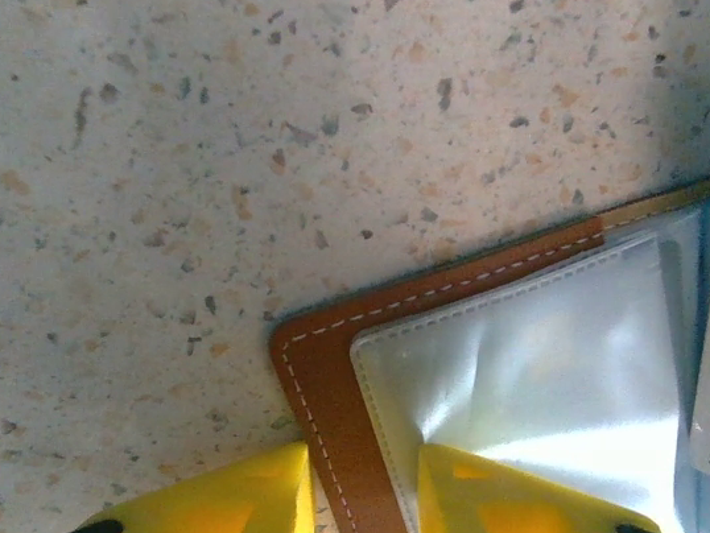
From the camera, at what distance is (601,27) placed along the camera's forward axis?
0.07 meters

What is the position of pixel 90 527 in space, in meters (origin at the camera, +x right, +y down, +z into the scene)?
(-0.032, 0.032, 0.062)

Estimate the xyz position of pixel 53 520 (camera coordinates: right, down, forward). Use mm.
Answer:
(-51, 43, 85)

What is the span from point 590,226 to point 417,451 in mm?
48

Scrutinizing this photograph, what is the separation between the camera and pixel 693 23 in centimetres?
7.8

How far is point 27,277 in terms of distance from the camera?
7.1 cm

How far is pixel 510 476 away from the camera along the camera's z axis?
7.4 centimetres

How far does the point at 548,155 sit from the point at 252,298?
0.168 ft

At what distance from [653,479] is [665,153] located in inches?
2.63

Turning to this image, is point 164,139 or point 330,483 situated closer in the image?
point 164,139

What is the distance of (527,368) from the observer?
89mm

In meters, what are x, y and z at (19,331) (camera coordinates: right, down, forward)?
(-0.048, 0.009, 0.073)

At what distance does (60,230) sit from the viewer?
69 mm

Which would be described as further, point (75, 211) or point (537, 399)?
point (537, 399)

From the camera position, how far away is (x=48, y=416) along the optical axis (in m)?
0.08

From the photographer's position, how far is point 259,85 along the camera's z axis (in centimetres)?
6.8

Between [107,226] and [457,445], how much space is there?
6.8 centimetres

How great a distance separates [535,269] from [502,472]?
0.03 metres

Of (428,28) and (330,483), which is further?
(330,483)

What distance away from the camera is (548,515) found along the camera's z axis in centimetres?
6.6

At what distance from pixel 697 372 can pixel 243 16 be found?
10.2 cm
